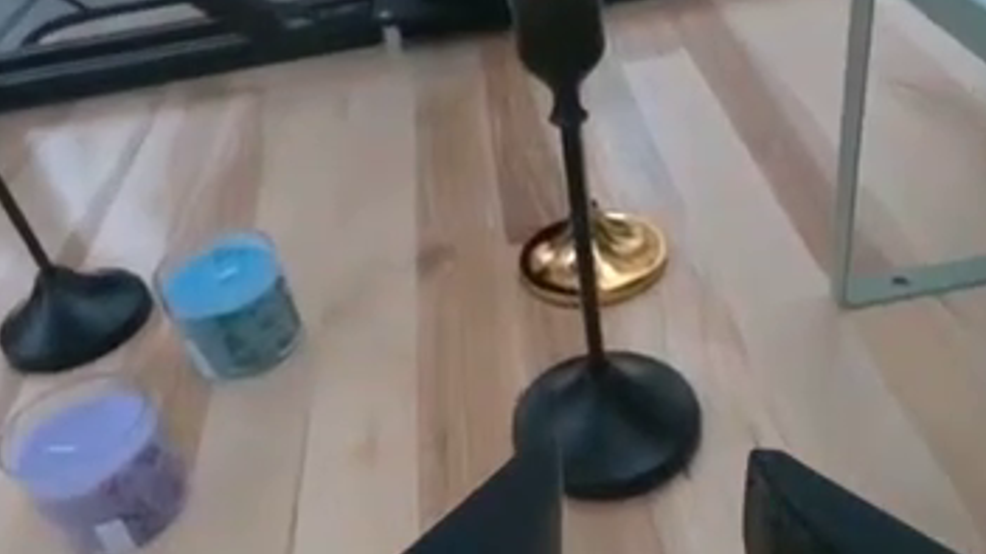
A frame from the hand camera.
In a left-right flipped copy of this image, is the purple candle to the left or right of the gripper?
Right

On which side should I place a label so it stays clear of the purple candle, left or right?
Right

